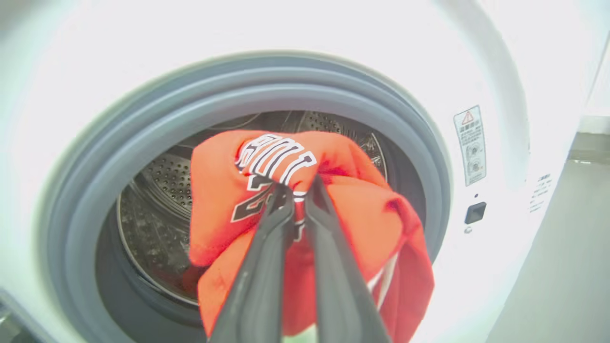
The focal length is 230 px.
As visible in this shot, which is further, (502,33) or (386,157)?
(386,157)

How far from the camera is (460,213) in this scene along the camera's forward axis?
0.797 feet

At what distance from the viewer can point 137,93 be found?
133mm

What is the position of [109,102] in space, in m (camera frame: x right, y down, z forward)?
(-0.112, -0.036, 0.131)

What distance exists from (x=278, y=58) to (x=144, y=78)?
0.078 meters

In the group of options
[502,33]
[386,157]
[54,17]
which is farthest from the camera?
[386,157]

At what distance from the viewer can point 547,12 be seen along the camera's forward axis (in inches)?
6.02

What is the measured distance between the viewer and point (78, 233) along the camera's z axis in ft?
0.510

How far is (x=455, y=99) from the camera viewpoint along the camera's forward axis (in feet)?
0.604

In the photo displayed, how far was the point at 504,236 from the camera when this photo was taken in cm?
25.2

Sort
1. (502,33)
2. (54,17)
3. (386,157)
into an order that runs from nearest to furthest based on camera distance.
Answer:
1. (54,17)
2. (502,33)
3. (386,157)

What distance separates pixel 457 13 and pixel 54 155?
0.268 meters

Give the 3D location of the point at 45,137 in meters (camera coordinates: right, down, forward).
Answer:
(-0.151, -0.016, 0.129)

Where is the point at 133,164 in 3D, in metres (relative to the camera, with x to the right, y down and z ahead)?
(-0.109, 0.000, 0.147)

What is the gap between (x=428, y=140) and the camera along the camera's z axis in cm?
19.4

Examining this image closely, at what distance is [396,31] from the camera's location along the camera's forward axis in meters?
0.151

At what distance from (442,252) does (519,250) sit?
0.321 ft

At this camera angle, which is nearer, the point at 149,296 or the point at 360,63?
the point at 360,63

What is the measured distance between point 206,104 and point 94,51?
6.2 cm

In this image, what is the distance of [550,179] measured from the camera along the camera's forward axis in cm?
22.8

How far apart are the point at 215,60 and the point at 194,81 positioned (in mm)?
17

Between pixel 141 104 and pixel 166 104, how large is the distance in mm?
14
